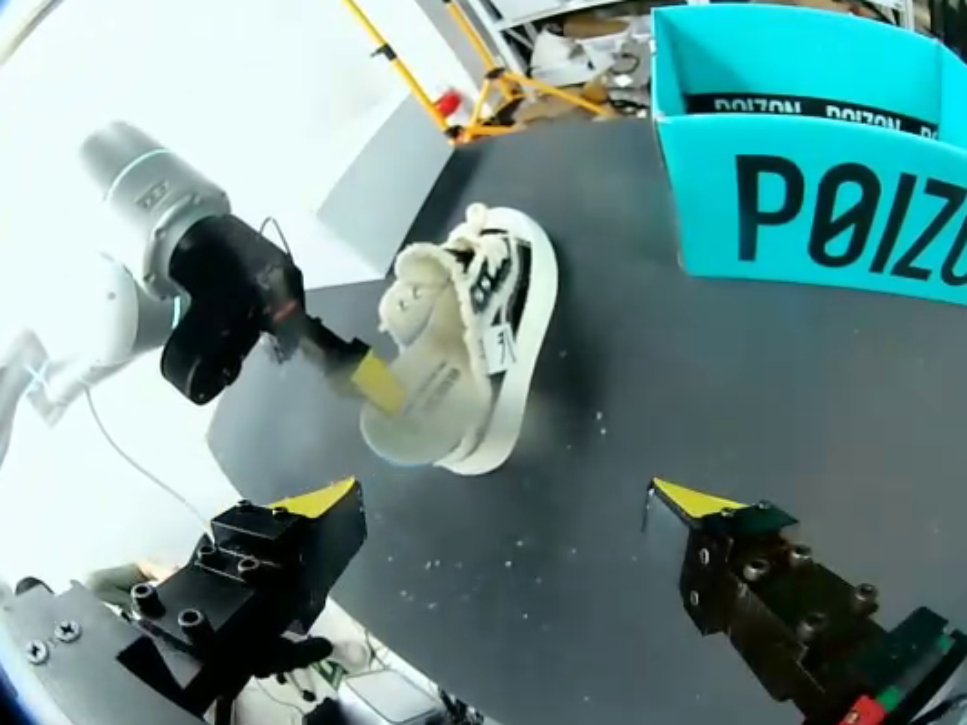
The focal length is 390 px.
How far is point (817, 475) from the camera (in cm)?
18.6
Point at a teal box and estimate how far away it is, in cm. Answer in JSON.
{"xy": [806, 162], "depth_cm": 15.5}
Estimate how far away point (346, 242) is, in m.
0.447
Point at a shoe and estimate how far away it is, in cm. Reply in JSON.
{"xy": [466, 307], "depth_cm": 26.5}
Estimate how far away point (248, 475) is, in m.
0.474
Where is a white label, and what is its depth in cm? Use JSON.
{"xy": [498, 344], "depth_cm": 28.5}
